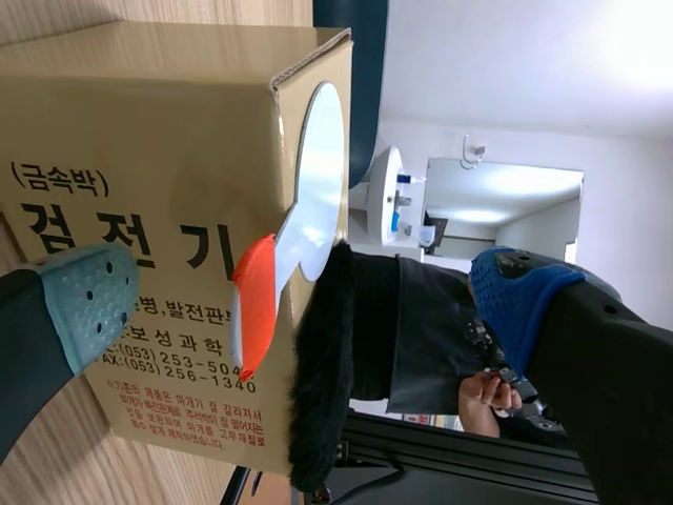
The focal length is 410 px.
1. Tell me the distance between pixel <401, 64> and the black fur seen at <321, 368>.
83.3 inches.
2. From pixel <376, 488>, how far is pixel <523, 197>?
94.0 inches.
3. Out of the black fur seen at <321, 368> and pixel <256, 289>, which is closer in?
Pixel <256, 289>.
